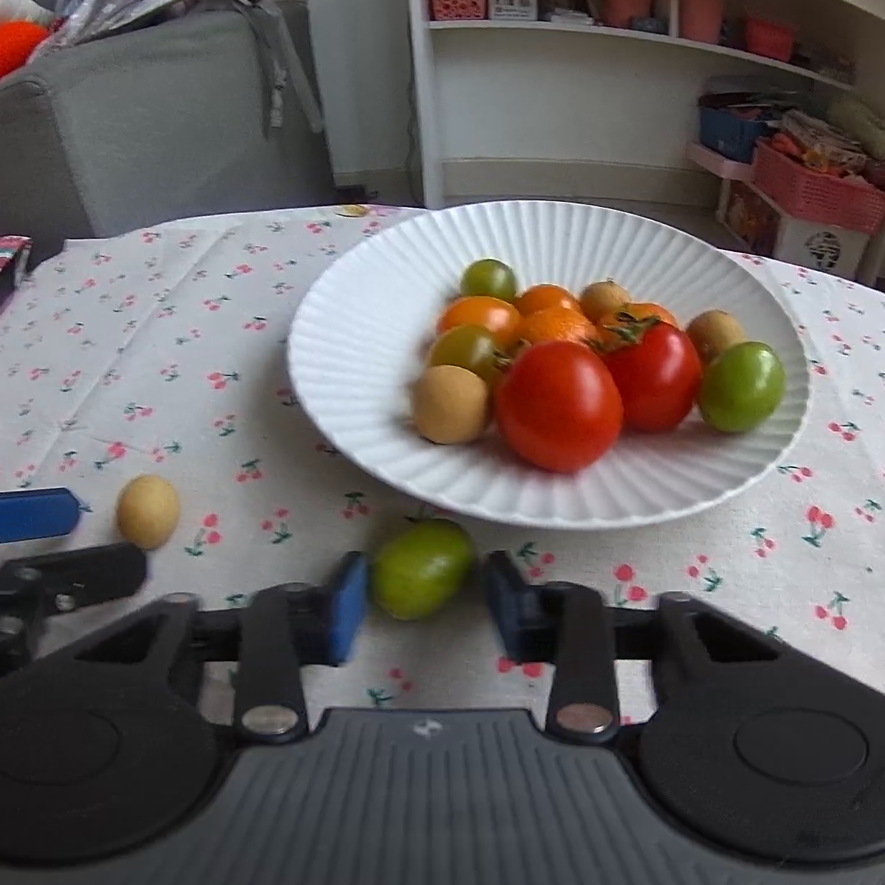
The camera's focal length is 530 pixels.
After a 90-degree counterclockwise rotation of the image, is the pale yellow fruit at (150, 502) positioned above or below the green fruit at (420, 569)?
Below
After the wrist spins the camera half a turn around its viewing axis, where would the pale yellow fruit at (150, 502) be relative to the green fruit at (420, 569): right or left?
Right
